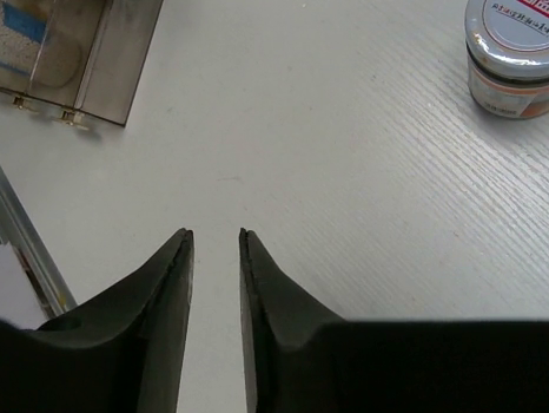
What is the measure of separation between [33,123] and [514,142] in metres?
0.475

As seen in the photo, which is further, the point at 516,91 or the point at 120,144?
the point at 120,144

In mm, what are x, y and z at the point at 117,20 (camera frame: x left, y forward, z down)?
(141, 397, -167)

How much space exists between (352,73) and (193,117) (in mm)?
146

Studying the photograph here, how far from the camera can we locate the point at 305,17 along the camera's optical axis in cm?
38.0

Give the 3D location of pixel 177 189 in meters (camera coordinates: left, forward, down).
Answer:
(0.089, 0.414, -0.016)

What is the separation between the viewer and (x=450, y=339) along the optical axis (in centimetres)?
3.5

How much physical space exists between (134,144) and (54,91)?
0.109 metres

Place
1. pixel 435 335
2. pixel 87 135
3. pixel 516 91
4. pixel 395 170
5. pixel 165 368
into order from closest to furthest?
pixel 435 335
pixel 165 368
pixel 516 91
pixel 395 170
pixel 87 135

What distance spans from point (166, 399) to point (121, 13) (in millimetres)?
378

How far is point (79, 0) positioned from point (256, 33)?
19.6 centimetres

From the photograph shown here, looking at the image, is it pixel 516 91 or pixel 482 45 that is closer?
pixel 482 45

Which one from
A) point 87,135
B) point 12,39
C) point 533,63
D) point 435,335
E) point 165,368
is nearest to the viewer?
point 435,335

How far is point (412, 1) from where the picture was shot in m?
0.347

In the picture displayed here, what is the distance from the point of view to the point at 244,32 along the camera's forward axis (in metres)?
0.402

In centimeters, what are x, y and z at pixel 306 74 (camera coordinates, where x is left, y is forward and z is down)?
(-2.6, 37.5, -10.7)

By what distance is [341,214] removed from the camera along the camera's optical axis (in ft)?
1.159

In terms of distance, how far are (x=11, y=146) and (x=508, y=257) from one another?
0.512 meters

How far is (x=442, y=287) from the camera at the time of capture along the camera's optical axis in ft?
1.056

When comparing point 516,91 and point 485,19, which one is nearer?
point 485,19

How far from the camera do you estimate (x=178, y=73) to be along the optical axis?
1.401ft

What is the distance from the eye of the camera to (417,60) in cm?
34.2

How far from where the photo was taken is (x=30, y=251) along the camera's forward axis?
0.485 metres
